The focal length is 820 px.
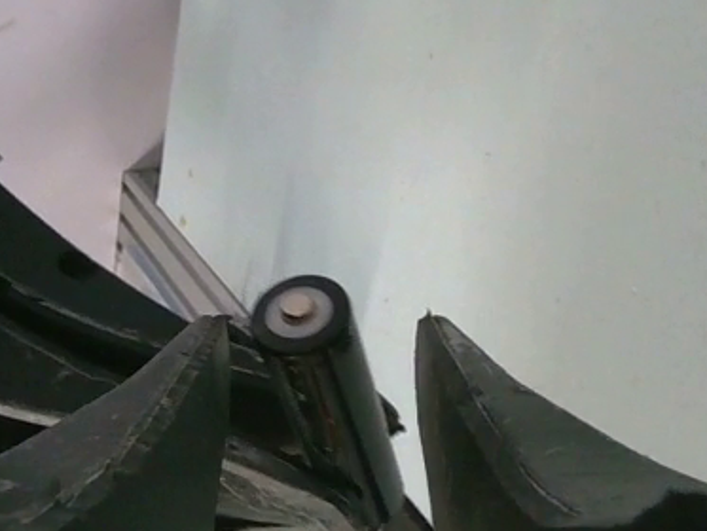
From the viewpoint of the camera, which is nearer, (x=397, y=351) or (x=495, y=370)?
(x=495, y=370)

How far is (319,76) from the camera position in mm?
452

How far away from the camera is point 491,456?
84mm

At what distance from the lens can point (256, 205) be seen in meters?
0.528

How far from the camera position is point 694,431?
0.289m

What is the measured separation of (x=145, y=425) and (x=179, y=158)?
1.801 ft

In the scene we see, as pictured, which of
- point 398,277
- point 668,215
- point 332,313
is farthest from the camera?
point 398,277

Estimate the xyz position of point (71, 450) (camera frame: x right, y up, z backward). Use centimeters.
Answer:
(-2.9, -1.9, -8.4)

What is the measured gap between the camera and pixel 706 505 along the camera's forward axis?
42mm

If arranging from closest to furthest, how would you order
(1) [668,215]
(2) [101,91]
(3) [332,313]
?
(3) [332,313]
(1) [668,215]
(2) [101,91]

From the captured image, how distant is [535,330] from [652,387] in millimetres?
57

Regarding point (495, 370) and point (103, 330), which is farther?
point (103, 330)

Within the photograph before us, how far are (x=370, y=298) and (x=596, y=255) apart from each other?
15.0cm

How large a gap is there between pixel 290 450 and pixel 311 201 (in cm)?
31.3

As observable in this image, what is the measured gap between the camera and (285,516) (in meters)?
0.176

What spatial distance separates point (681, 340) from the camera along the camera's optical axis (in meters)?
0.289

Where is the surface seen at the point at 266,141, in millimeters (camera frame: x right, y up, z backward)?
(-56, 78, -510)

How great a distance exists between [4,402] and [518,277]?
233 mm

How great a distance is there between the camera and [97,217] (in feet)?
2.410

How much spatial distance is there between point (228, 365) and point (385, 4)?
0.307 m

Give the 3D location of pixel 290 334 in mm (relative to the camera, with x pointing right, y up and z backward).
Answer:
(-11, -12, -142)

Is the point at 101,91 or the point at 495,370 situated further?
the point at 101,91

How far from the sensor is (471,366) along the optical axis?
114 mm
